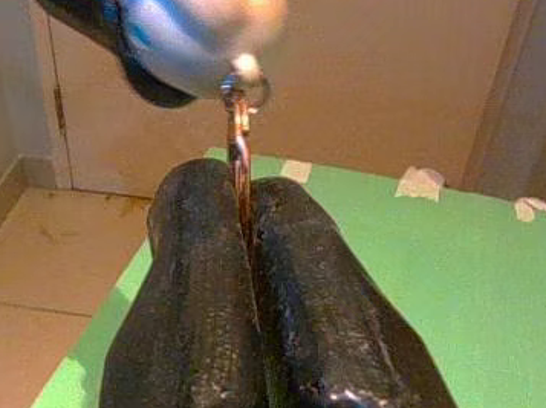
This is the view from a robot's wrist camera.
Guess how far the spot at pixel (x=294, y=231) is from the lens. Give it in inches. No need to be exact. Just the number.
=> 3
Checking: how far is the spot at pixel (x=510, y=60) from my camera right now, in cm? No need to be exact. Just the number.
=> 103
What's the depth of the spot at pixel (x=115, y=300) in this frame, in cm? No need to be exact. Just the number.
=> 49
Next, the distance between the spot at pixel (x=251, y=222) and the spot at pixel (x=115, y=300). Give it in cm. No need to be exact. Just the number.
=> 43
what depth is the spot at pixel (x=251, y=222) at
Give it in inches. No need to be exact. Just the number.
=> 3
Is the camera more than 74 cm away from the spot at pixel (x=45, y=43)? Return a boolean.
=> True
